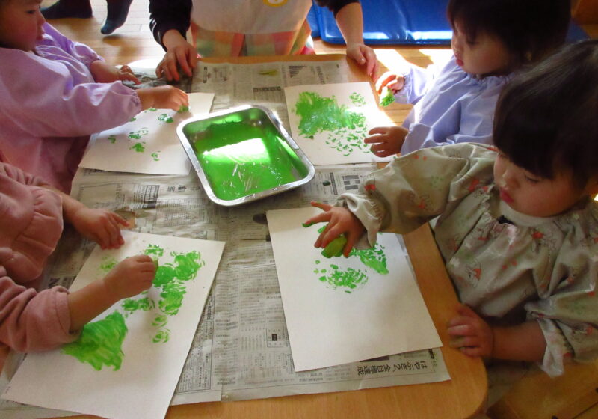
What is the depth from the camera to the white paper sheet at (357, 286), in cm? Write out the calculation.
Edges: (312, 207), (341, 365)
Physical size across the line of sight ≈ 26.4 cm
Size in the image = √((341 - 312)² + (365 - 207)²) = 161 px
Focal length ≈ 400 px
Depth = focal length · physical size / size in the image = 400 · 26.4 / 161 = 65.6 cm
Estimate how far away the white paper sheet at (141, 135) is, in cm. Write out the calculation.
Edges: (80, 167), (214, 93)
Physical size across the line of sight ≈ 35.1 cm
Size in the image = √((214 - 80)² + (167 - 93)²) = 153 px
Depth = focal length · physical size / size in the image = 400 · 35.1 / 153 = 91.8 cm
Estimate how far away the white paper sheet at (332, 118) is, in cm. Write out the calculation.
Edges: (288, 123), (393, 123)
Physical size across the line of sight ≈ 26.4 cm
Size in the image = 393 - 288 = 105 px
Depth = focal length · physical size / size in the image = 400 · 26.4 / 105 = 100.6 cm
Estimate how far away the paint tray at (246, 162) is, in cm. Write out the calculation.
Edges: (177, 128), (313, 176)
Physical size across the line of sight ≈ 33.1 cm
Size in the image = √((313 - 177)² + (176 - 128)²) = 144 px
Depth = focal length · physical size / size in the image = 400 · 33.1 / 144 = 91.9 cm
